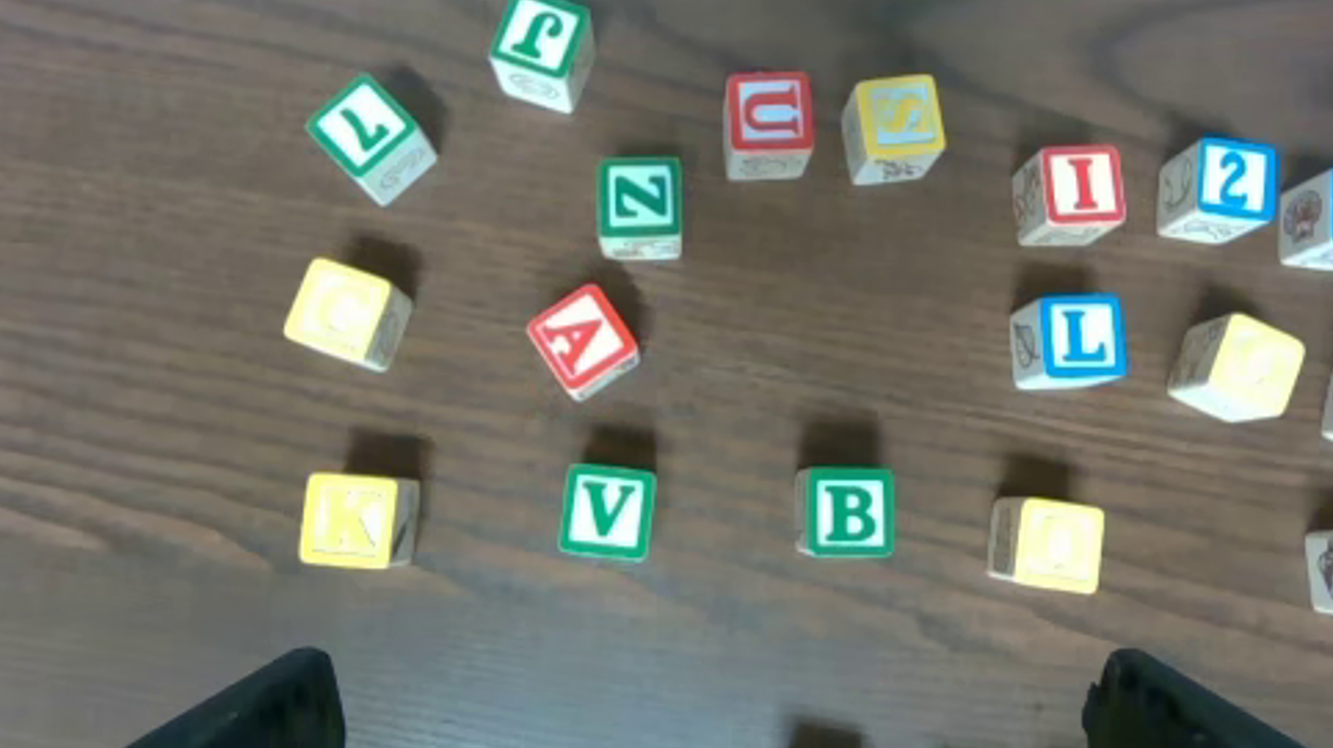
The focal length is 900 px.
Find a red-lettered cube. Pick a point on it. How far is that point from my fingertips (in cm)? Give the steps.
Where the fingertips would meet: at (698, 704), depth ≈ 9.5 cm
Red-lettered cube: at (580, 335), depth ≈ 31.2 cm
Forward = object depth − fingertip depth = 31.2 − 9.5 = 21.7 cm
Right of the fingertips ≈ -4.3 cm
Down from the fingertips ≈ -5.2 cm
Total distance = √(forward² + right² + down²) = √(21.7² + (-4.3)² + (-5.2)²) = 22.7 cm
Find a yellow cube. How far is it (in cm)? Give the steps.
Position in the image: (349, 313)
Edge pixels: (334, 354), (364, 274)
Apparent size = √((364 − 334)² + (354 − 274)²) = 85 px
Actual size ≈ 3.0 cm
Depth = focal length × actual size ÷ apparent size = 900 × 3.0 ÷ 85 = 31.8 cm
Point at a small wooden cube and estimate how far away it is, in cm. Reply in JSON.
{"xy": [545, 45], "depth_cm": 32.6}
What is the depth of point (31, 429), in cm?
32.8
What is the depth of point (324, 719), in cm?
9.5
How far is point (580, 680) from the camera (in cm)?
32.7
